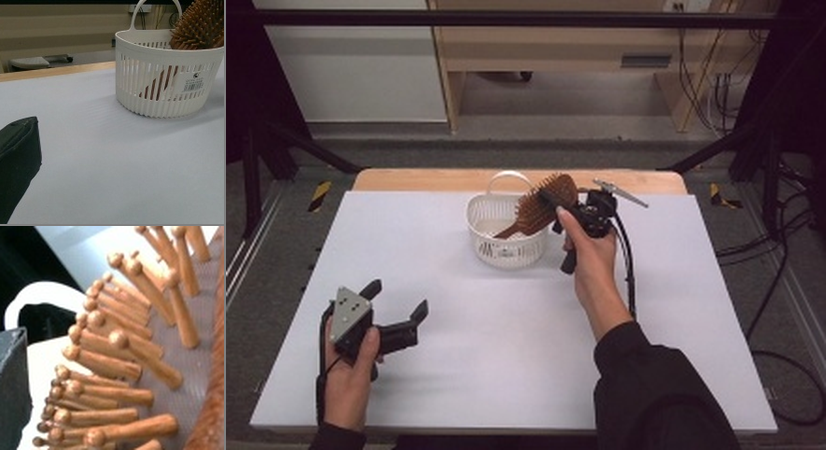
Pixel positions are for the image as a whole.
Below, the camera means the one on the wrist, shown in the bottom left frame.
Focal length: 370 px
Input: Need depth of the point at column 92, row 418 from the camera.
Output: Approximately 72 mm.
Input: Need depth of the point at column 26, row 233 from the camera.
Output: Approximately 1343 mm.
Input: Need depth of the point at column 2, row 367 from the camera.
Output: Approximately 85 mm.
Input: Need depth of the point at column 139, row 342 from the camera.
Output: Approximately 69 mm.
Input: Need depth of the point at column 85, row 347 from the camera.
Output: Approximately 74 mm.
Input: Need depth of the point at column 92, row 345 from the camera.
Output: Approximately 73 mm.
